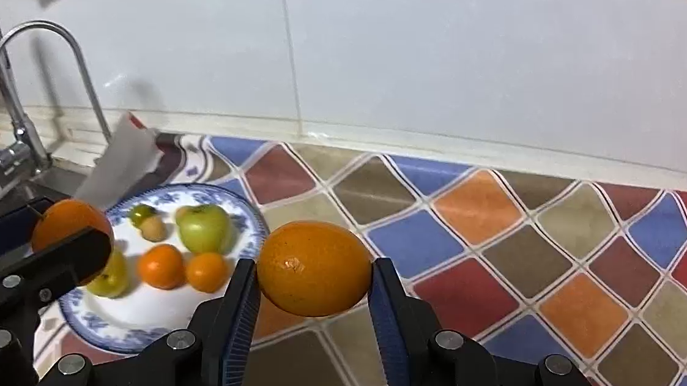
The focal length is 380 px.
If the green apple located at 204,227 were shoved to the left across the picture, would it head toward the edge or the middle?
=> the edge
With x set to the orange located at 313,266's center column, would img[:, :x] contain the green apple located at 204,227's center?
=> yes
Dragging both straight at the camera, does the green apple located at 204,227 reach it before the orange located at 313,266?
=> no
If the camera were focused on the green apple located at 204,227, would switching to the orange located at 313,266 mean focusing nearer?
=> yes
